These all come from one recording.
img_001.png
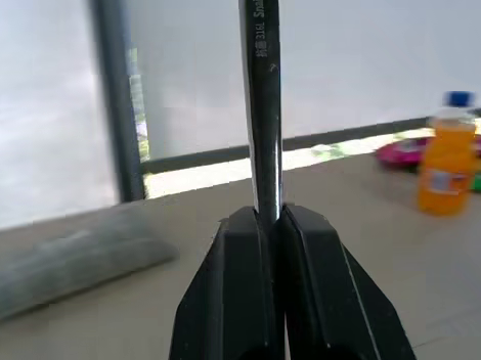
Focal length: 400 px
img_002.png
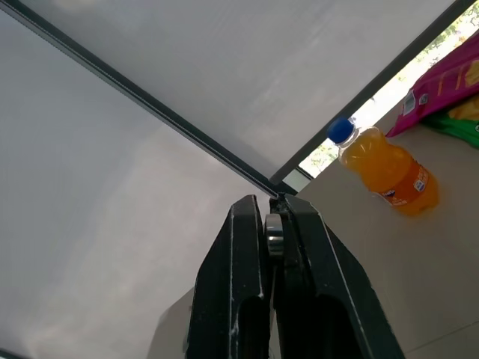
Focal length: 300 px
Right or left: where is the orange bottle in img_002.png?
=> right
